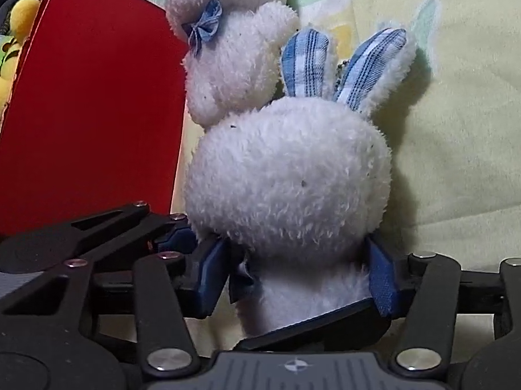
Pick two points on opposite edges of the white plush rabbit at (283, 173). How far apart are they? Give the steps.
True size: about 6.2 cm
Endpoints: (193, 157), (389, 193)
Size in the image = sqrt((389 - 193)^2 + (193 - 157)^2) = 199 px
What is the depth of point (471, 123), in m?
0.163
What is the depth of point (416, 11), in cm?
20.0
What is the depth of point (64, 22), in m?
0.251
